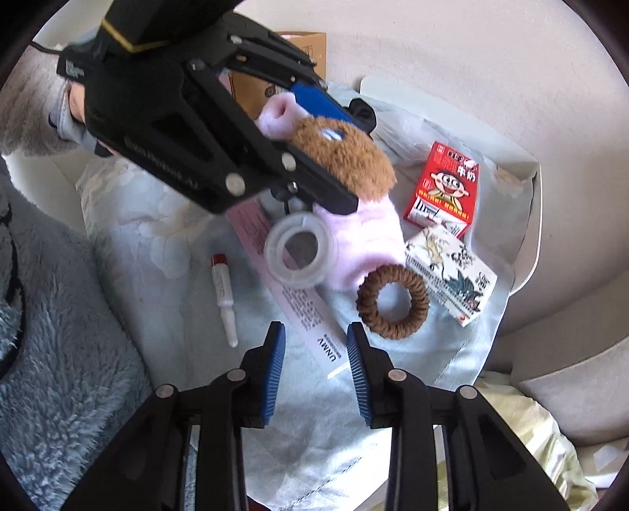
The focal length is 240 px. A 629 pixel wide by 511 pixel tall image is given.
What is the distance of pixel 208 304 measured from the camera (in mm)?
152

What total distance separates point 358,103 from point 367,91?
0.148 meters

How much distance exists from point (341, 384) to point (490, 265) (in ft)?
0.471

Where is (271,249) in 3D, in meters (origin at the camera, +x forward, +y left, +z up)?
(0.155, 0.028, 0.011)

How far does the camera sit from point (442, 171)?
16.5 cm

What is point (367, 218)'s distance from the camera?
0.139 meters

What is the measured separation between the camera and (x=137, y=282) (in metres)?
0.160

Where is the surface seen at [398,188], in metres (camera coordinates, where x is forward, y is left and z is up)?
(0.198, -0.075, 0.069)

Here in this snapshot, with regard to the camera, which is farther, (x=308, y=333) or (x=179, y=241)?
(x=179, y=241)

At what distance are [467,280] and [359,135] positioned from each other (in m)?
0.107

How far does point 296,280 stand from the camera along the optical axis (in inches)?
5.55

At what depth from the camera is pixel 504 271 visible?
148mm

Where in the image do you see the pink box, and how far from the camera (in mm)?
(302, 310), 145 mm

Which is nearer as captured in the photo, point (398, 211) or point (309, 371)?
point (309, 371)

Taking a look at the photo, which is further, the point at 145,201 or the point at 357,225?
the point at 145,201

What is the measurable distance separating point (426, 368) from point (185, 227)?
0.209 m

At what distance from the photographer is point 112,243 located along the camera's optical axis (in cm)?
18.1

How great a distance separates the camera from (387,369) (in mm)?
82
